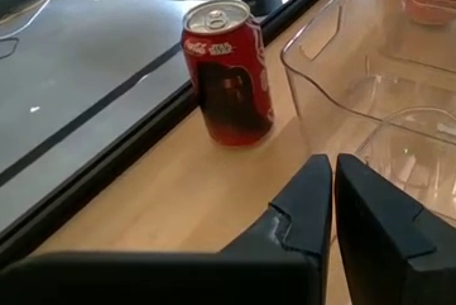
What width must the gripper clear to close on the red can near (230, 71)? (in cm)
I'd estimate 6.2 centimetres.
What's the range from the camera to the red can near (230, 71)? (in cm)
The red can near (230, 71) sits about 32.2 centimetres away.
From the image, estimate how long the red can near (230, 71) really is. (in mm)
That's around 129 millimetres.
